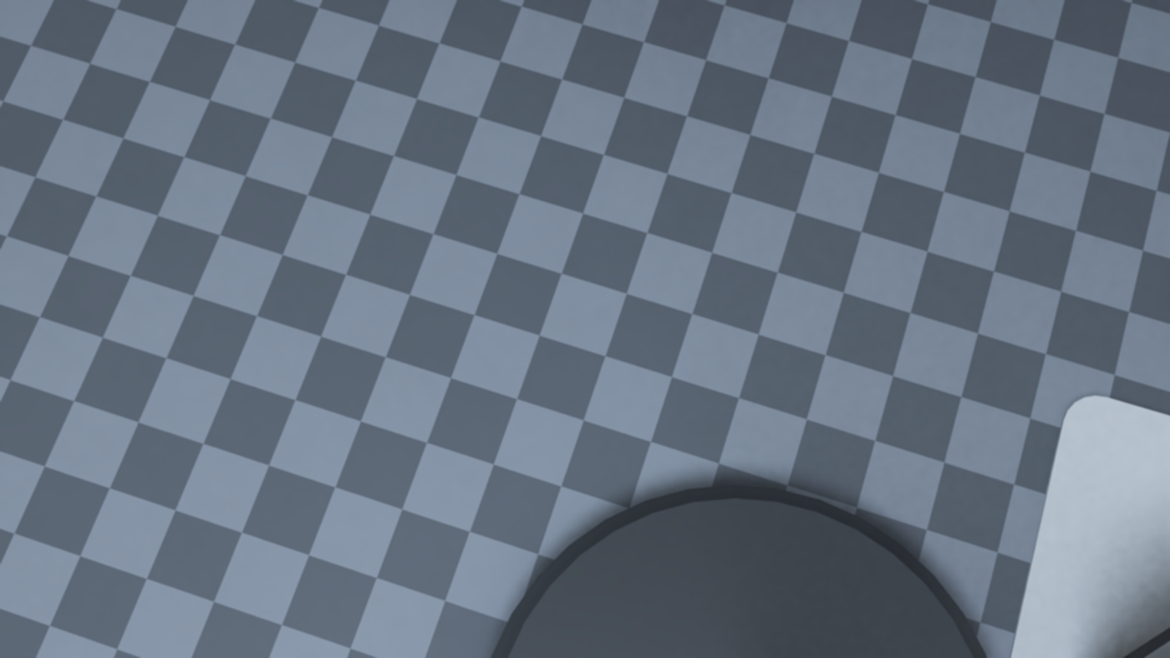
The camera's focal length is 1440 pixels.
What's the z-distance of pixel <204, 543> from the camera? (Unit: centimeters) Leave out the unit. 43.7
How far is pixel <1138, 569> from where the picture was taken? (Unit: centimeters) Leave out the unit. 43.1
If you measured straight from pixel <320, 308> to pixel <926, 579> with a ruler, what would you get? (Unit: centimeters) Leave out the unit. 20.4
